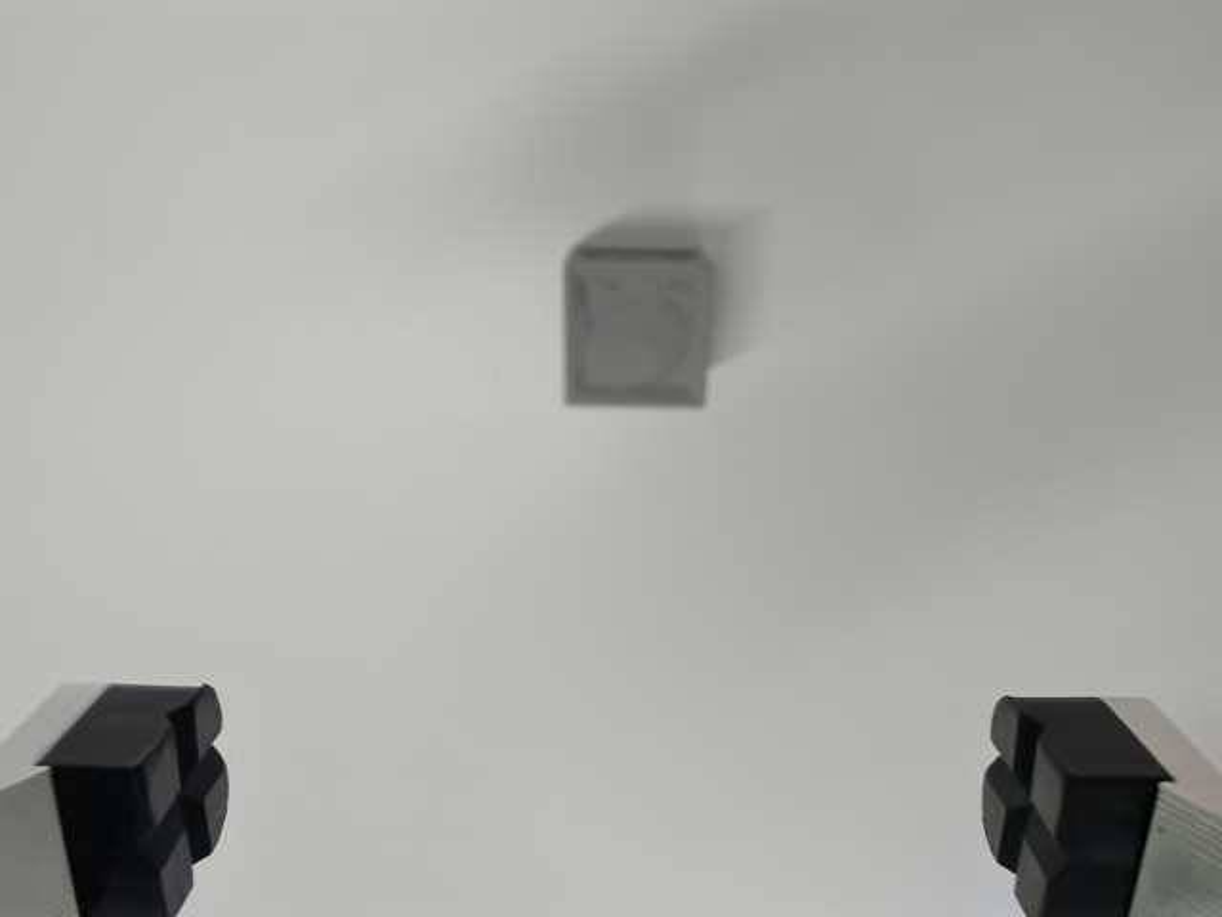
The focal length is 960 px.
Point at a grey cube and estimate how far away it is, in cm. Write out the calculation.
Pixel: (638, 304)
Opposite edges: (566, 326), (711, 326)
Span in pixels = 711 - 566 = 145 px
True span ~ 5.4 cm
Depth = focal length * true span / span in pixels = 960 * 5.4 / 145 = 35.8 cm
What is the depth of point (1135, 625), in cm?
44.5
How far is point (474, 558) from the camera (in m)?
0.44
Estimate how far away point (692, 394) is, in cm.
36.4
